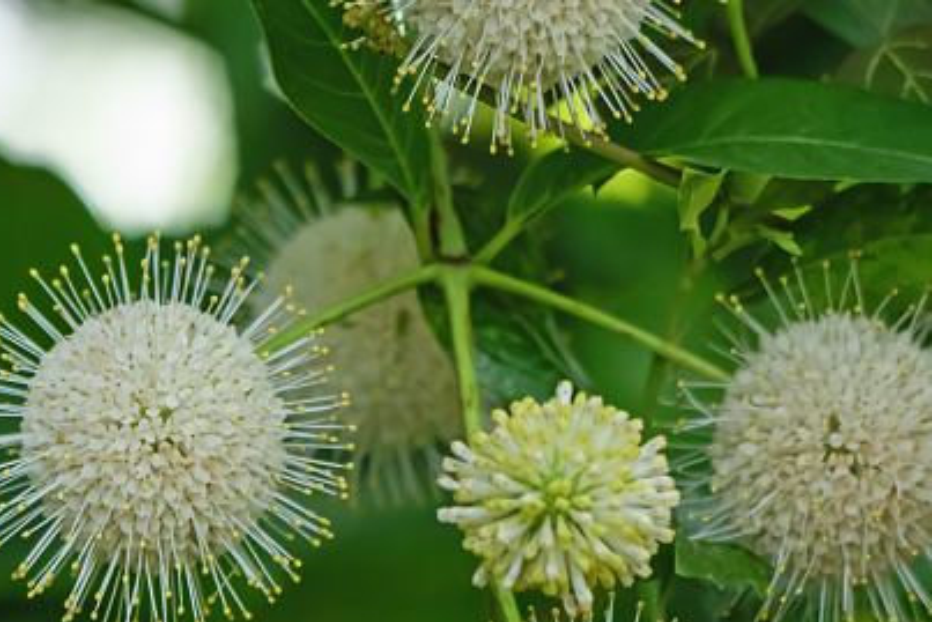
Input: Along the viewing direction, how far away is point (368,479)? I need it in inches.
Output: Somewhere near 9.9 in.
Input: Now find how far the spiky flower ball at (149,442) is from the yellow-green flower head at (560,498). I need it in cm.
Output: 3.8 cm or so.
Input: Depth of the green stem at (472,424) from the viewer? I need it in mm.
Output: I'd estimate 205 mm.
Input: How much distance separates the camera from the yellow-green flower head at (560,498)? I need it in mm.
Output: Roughly 199 mm from the viewpoint.
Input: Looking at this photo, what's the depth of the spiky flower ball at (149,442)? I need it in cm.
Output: Looks like 21.2 cm.
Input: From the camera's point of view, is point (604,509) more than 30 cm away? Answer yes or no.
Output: No
